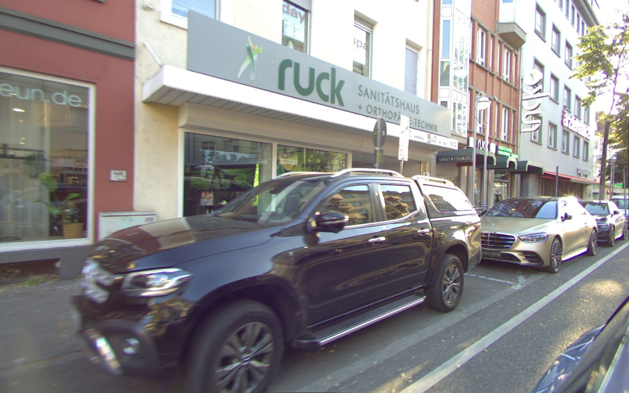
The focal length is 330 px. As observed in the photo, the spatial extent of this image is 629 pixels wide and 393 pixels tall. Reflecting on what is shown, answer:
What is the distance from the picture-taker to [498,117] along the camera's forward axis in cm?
1564

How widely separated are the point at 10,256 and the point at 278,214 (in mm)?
4234

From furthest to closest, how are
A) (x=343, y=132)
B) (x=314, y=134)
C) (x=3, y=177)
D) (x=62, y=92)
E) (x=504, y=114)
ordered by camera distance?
(x=504, y=114) → (x=343, y=132) → (x=314, y=134) → (x=62, y=92) → (x=3, y=177)

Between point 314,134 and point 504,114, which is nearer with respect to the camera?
point 314,134

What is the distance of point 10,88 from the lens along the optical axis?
515 centimetres

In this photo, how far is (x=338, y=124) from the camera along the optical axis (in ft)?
24.5

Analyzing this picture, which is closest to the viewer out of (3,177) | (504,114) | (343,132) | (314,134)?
(3,177)

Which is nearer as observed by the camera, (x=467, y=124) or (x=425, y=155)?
(x=425, y=155)

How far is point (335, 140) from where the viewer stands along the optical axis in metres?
8.10

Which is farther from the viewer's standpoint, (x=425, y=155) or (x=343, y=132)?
(x=425, y=155)

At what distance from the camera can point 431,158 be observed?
1102 cm

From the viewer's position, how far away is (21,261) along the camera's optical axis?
471 centimetres

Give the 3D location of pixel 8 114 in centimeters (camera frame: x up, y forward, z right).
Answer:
(122, 531, -494)

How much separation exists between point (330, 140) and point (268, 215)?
5023 millimetres

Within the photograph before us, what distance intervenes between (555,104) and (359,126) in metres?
20.7

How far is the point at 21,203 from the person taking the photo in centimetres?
544

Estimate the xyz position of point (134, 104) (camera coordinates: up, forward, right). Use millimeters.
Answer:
(1455, 5574, -3020)

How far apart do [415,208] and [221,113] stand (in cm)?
399

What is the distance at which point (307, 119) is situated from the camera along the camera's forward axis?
23.1ft

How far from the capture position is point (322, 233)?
4.46m

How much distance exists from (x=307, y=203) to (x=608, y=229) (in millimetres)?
11565

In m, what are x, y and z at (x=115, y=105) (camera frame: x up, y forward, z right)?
(1.40, 5.41, -3.24)

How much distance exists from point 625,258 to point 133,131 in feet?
36.8
